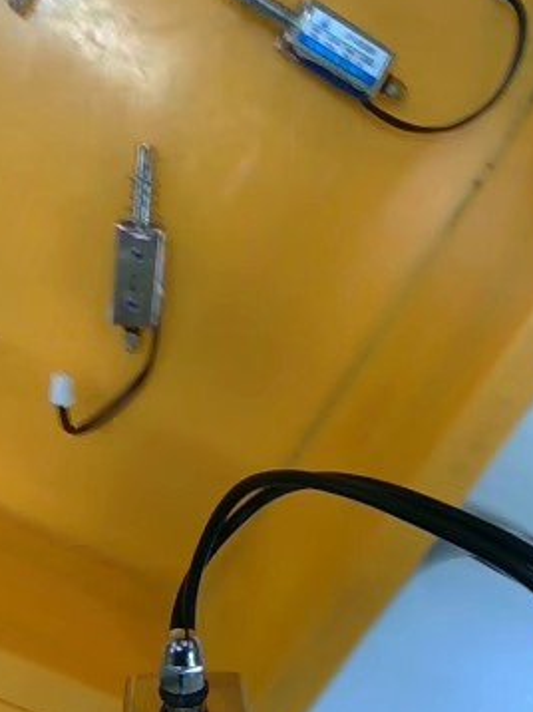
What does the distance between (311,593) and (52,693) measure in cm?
7.9

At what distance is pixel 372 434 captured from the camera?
0.237 metres

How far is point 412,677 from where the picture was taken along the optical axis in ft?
0.997

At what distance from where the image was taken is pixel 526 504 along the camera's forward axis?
29.3 centimetres

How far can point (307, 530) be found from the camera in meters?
0.244

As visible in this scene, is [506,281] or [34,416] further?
[34,416]

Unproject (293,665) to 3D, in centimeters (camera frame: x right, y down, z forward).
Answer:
(0.8, 8.8, 21.9)

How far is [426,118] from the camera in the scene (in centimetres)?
24.7

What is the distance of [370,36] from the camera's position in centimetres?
23.8

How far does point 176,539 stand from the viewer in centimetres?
27.4

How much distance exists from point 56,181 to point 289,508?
5.07 inches

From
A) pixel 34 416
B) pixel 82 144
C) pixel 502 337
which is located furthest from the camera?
pixel 34 416

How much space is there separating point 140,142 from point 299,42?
5.4cm

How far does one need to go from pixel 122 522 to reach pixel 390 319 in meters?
0.115

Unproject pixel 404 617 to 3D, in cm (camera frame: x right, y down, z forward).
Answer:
(5.2, 9.9, 29.5)

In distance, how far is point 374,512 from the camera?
215 mm

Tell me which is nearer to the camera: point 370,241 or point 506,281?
point 506,281

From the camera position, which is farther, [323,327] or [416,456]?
[323,327]

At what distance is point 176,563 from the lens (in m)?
0.277

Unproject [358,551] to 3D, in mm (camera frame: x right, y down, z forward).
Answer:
(25, 54, 214)

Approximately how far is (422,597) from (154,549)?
102 mm

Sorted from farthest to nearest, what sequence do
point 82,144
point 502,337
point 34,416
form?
point 34,416
point 82,144
point 502,337

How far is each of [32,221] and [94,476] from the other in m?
0.088
